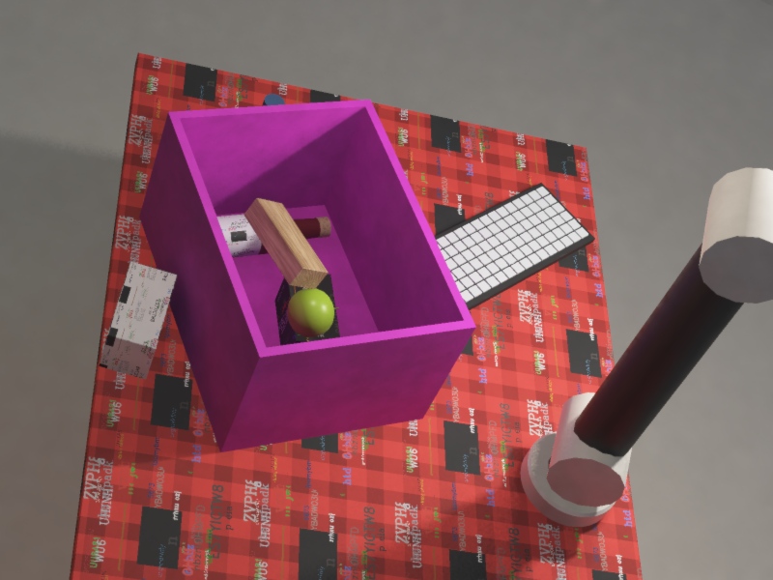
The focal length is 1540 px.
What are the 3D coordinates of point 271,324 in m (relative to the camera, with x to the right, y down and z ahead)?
(-0.161, 0.048, 2.159)

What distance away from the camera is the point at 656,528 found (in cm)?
319.8

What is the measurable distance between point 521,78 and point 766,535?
1.340 meters

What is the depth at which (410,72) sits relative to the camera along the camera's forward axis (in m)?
3.832

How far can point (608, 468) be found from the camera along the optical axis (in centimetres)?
200.4

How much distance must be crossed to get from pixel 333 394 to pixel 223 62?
1.826 m

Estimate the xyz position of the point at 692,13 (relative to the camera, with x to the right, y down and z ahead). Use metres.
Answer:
(0.864, -0.782, 4.344)

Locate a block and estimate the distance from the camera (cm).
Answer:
(285, 244), 202.6 cm

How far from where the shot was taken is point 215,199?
7.281ft

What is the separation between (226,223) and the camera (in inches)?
85.28

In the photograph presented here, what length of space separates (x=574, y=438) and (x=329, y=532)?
1.131 feet

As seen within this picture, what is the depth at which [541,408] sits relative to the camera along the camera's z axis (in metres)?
2.216

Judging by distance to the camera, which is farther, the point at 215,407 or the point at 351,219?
the point at 351,219

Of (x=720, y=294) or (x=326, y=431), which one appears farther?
(x=326, y=431)

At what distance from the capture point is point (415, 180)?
95.33 inches

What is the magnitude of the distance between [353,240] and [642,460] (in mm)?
1282

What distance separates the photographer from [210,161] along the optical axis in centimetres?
214.3

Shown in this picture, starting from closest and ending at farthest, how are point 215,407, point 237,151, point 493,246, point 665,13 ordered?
point 215,407 → point 237,151 → point 493,246 → point 665,13
